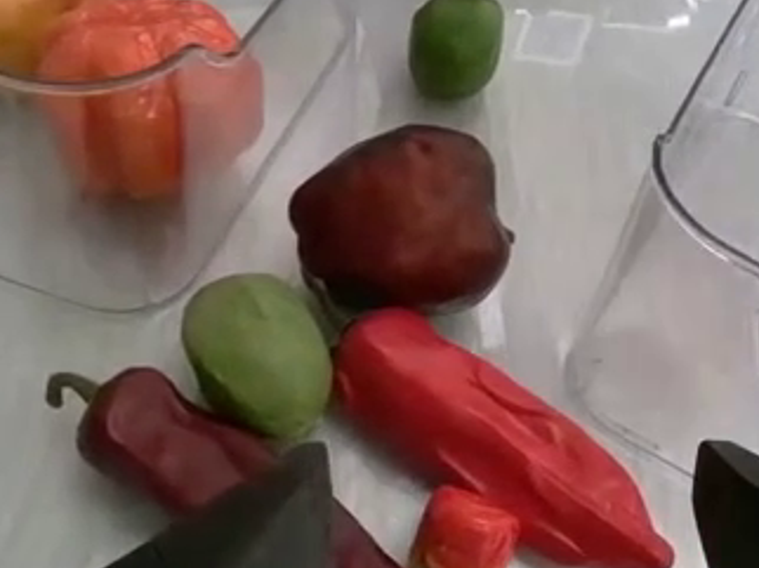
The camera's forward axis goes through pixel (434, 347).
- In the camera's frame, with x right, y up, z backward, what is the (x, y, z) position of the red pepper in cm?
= 1.5, -2.9, -24.0
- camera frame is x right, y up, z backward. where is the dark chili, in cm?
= -7.6, -2.7, -21.2
